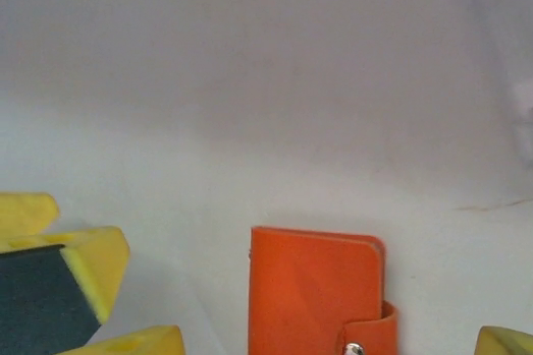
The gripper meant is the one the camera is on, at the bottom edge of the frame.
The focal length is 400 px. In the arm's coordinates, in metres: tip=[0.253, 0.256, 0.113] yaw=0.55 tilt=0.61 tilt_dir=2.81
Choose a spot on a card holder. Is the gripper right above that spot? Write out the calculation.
Card holder: at (316, 335)
Where the gripper would land: (416, 274)
Offset right in the picture ≈ -0.045 m
Offset up in the picture ≈ -0.031 m
Picture right, in the arm's axes = (cos(yaw), sin(yaw)) = (cos(0.55), sin(0.55)) = (0.853, 0.523)
Picture up, in the arm's axes = (-sin(yaw), cos(yaw)) = (-0.523, 0.853)
Move = offset right · picture right + offset up · picture up = -0.045 · (0.853, 0.523) + (-0.031) · (-0.523, 0.853) = (-0.022, -0.050) m
Target = tip + move = (0.253, 0.256) + (-0.022, -0.050) = (0.231, 0.206) m
Length of the move = √((-0.022)² + (-0.050)²) = 0.055 m
Lined up (within 0.02 m)? 0.055 ≥ 0.02, so no
